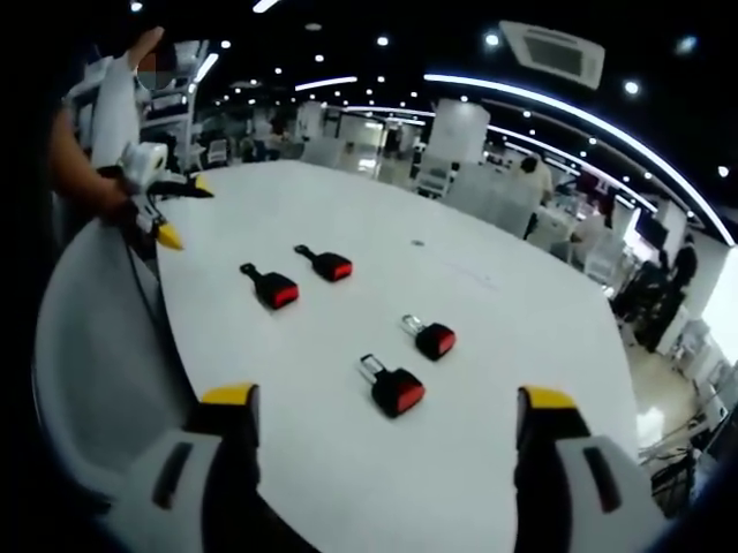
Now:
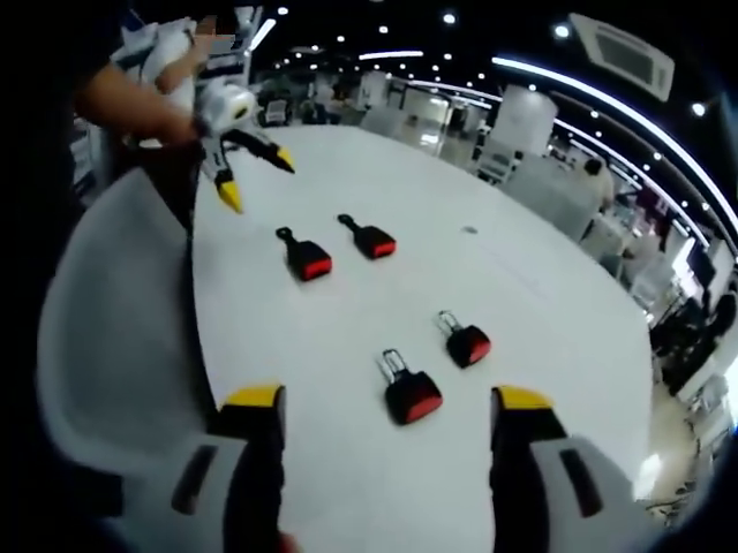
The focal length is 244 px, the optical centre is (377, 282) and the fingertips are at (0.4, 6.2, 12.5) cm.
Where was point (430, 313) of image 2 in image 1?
[395, 319]
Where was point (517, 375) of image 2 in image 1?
[486, 358]
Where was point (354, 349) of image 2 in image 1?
[332, 360]
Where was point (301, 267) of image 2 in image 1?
[270, 297]
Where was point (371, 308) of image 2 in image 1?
[341, 323]
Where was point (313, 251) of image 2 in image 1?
[278, 281]
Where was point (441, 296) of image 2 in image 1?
[402, 302]
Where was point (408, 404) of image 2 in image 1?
[395, 399]
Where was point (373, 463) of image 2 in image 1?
[375, 456]
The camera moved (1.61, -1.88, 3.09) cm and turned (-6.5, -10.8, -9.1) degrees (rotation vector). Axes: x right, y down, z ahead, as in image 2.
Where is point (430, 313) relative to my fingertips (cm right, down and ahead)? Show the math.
In image 1: (395, 319)
Lens distortion: small
Without the rotation = (395, 319) rotated by (6.5, 10.8, 9.1) degrees = (438, 298)
Shift in y = 298 - 313 = -15 px
Pixels from centre = 298 - 282 = 16 px
Depth = (focal length * move down - pixels from centre * move ahead) / shift = (244 * (-1.88) - 16 * 3.09) / (-15) = (-458.72 - 49.44) / (-15) = -508.16 / (-15) = 33.9 cm
Right of the camera ≈ 7.6 cm
Down from the camera ≈ 4.5 cm
From the fingertips = (right, down, depth) - fingertips = (7.6, 4.5, 33.9) - (0.4, 6.2, 12.5) = (7.2, -1.7, 21.4) cm
Between the fingers? no
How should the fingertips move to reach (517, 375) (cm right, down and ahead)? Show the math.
In image 1: (486, 358)
Lens distortion: too large to triangulate
Depth ≈ 28.2 cm
Right of the camera ≈ 19.5 cm
Down from the camera ≈ 13.0 cm
From the fingertips = (right, down, depth) - fingertips = (19.5, 13.0, 28.2) - (0.4, 6.2, 12.5) = (19.1, 6.8, 15.7) cm
Between the fingers? no
